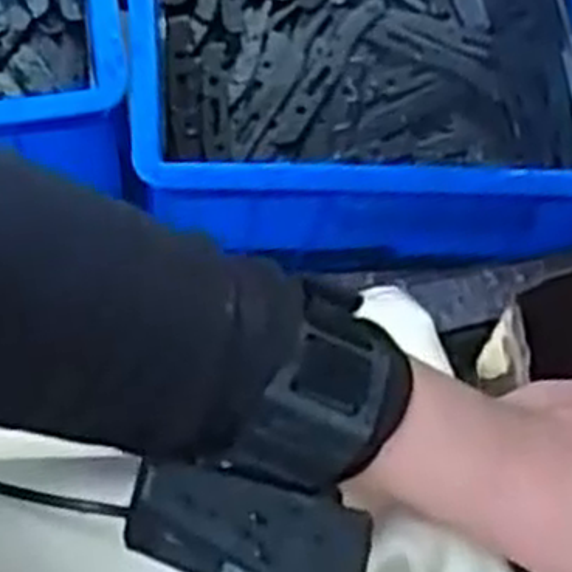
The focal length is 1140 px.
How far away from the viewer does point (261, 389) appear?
341 mm

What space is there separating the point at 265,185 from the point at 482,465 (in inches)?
8.81

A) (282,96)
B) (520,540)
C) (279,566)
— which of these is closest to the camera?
(279,566)

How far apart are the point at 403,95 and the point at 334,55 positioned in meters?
0.05

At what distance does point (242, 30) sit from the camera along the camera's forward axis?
0.70 metres

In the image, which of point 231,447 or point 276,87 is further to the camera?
point 276,87

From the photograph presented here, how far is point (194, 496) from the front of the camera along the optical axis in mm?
334

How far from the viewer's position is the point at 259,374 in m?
0.34

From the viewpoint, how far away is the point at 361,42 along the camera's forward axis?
711mm

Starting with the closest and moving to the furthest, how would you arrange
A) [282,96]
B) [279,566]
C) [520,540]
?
[279,566]
[520,540]
[282,96]

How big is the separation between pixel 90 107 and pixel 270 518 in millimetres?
278

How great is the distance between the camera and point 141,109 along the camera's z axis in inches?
21.77

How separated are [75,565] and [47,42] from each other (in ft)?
1.38

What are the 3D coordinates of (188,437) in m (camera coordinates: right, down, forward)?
(-0.029, 0.045, 0.343)

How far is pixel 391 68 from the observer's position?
0.71m

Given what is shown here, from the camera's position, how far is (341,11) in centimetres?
71.5

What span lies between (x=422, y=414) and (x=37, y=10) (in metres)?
0.47

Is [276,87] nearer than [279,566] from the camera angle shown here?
No

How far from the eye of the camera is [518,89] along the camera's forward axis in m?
0.71

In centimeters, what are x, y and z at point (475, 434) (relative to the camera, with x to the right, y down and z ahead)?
(5.8, 4.6, 36.4)

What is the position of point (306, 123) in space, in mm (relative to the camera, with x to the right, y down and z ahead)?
(12, -99, 688)

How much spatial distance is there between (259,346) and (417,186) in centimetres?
23.4

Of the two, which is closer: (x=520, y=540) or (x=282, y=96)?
(x=520, y=540)
